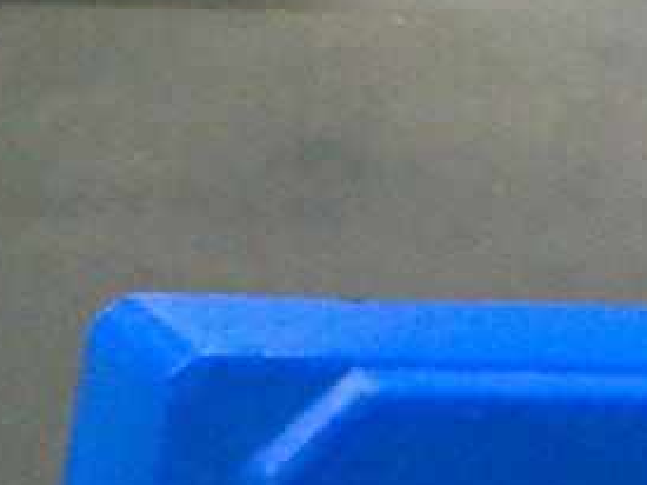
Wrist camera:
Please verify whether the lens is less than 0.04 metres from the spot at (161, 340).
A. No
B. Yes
A.
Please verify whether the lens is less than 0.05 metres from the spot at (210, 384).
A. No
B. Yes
A.
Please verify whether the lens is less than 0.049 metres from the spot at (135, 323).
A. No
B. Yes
A.
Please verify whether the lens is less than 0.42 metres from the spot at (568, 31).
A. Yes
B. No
B.
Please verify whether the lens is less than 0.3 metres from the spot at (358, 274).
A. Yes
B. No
B.
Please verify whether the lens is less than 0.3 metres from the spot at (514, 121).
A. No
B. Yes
A.
